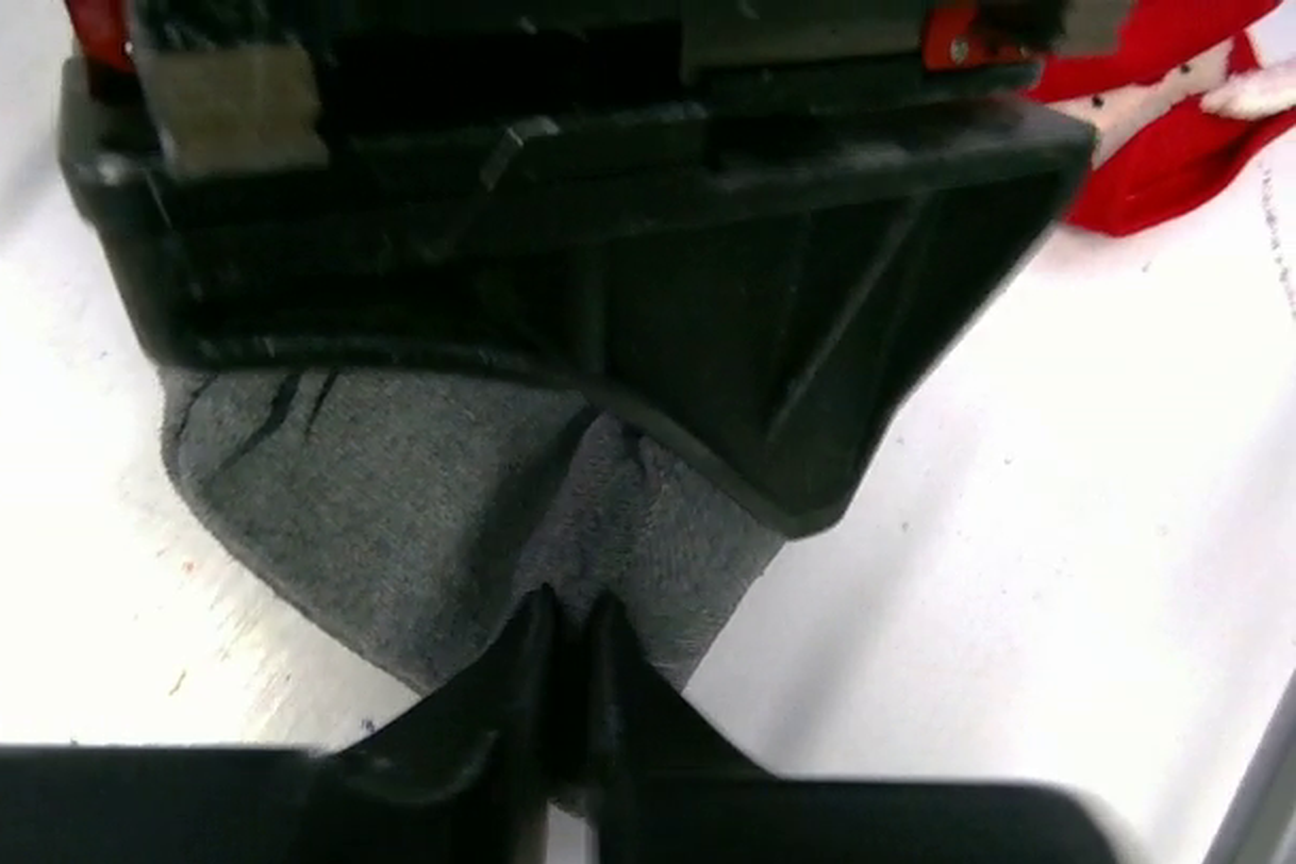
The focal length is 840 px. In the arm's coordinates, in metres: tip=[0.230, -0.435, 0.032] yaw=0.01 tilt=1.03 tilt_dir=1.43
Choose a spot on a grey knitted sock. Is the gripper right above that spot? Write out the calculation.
Grey knitted sock: pixel (405, 501)
Where the gripper would land: (578, 615)
Offset right in the image ≈ -0.032 m
Offset up in the image ≈ 0.020 m
Image right, in the arm's axes = (cos(yaw), sin(yaw)) = (cos(0.01), sin(0.01)) = (1.000, 0.010)
Image up, in the arm's axes = (-sin(yaw), cos(yaw)) = (-0.010, 1.000)
Move = offset right · image right + offset up · image up = -0.032 · (1.000, 0.010) + 0.020 · (-0.010, 1.000) = (-0.032, 0.020) m
New position = tip + move = (0.230, -0.435) + (-0.032, 0.020) = (0.198, -0.415) m
Distance to move = √((-0.032)² + 0.020²) = 0.038 m
Lined up (within 0.02 m)? 0.038 ≥ 0.02, so no
